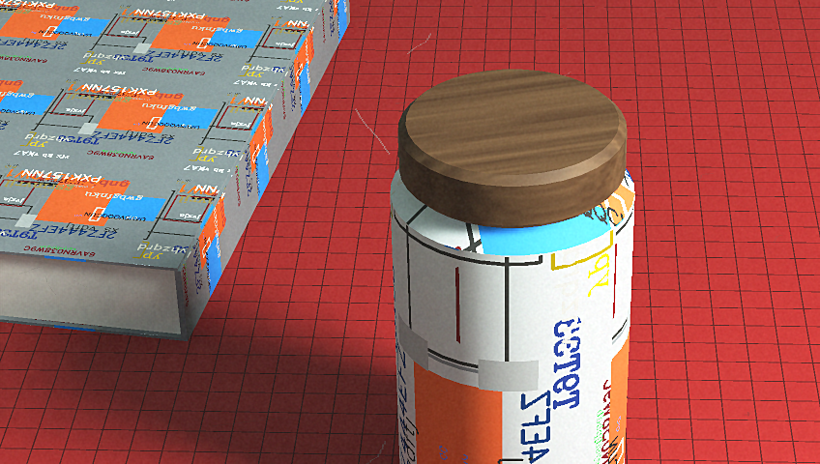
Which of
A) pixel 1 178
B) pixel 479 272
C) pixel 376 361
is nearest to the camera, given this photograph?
pixel 479 272

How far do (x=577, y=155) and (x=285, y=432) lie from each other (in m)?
0.149

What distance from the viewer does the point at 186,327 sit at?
0.641m

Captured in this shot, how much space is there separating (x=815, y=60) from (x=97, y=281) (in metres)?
0.299

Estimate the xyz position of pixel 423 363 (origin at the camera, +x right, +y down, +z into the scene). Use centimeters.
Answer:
(0.3, 3.4, 53.3)

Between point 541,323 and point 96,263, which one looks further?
point 96,263

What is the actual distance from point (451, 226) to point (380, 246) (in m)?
0.180

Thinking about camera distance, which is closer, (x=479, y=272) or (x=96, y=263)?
(x=479, y=272)

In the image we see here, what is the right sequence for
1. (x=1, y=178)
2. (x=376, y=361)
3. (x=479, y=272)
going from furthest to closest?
(x=1, y=178) → (x=376, y=361) → (x=479, y=272)

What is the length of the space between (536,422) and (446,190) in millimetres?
69

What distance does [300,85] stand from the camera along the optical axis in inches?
29.65

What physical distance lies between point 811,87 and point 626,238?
271 mm

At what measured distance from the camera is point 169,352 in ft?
2.096

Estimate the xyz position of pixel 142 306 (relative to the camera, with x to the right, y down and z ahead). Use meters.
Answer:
(-0.082, 0.023, 0.642)

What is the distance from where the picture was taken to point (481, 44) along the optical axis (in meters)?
0.803

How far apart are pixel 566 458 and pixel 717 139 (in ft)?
0.752

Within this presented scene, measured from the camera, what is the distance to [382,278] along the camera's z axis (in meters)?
0.670

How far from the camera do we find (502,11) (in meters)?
0.827

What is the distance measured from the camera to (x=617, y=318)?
0.530 meters

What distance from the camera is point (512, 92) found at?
52.9 cm

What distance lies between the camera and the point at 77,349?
0.641 meters

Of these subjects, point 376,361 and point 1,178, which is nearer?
point 376,361

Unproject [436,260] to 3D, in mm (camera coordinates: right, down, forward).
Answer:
(7, 7, 511)
